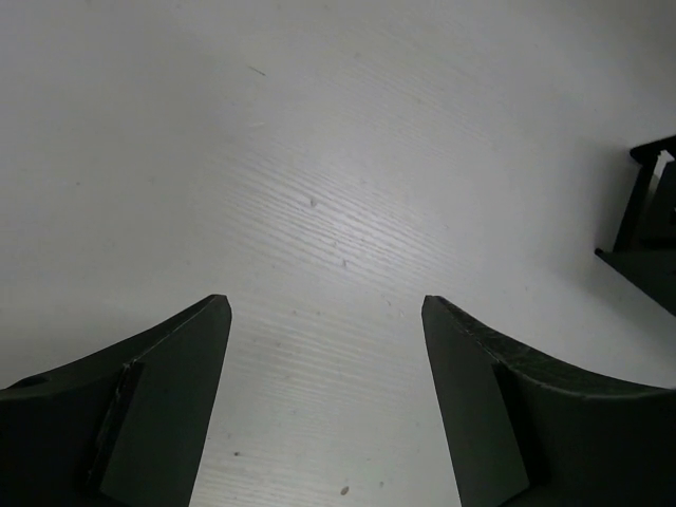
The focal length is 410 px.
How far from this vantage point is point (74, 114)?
0.667 feet

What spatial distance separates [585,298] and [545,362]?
285 mm

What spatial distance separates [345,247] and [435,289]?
0.070 meters

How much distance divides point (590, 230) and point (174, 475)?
343 mm

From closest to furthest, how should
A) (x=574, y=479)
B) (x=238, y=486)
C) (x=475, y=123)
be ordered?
(x=574, y=479) → (x=238, y=486) → (x=475, y=123)

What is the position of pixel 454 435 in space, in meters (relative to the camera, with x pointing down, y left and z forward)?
(0.048, -0.031, 0.113)

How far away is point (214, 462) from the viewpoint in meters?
0.220

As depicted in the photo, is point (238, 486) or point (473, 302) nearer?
point (238, 486)

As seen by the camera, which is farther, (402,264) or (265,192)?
(402,264)

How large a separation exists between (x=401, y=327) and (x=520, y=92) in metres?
0.201

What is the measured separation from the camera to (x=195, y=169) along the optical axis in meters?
0.223

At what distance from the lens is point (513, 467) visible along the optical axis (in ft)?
0.243

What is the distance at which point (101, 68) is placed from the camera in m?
0.209

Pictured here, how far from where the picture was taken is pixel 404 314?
266 mm

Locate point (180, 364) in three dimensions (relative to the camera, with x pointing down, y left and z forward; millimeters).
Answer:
(27, 41, 106)

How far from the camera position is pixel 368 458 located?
252mm

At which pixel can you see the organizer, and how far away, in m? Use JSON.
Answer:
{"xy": [646, 238], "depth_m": 0.309}

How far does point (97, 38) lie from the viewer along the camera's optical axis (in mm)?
208
